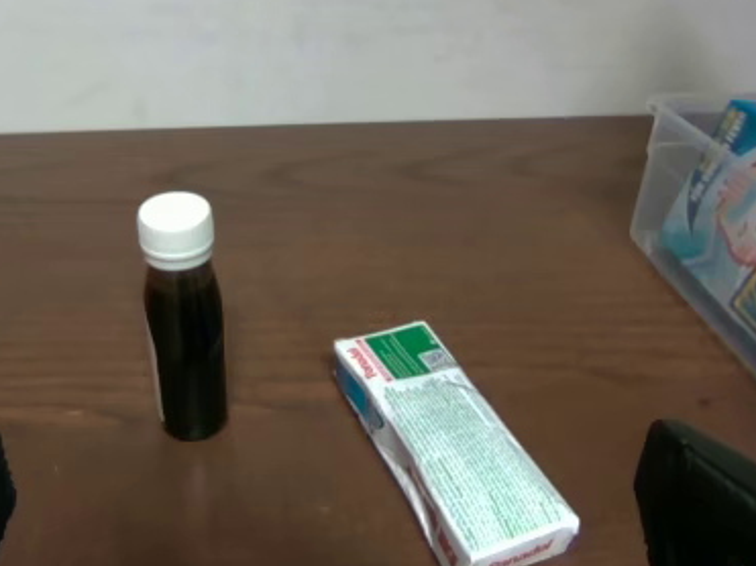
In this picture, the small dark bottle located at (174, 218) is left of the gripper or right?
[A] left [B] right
[A] left
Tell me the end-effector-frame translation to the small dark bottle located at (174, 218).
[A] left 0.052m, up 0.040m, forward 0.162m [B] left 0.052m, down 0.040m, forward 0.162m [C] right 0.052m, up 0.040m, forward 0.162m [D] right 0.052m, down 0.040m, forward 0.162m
[B] left 0.052m, down 0.040m, forward 0.162m
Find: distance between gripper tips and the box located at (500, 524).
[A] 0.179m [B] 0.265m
[A] 0.179m
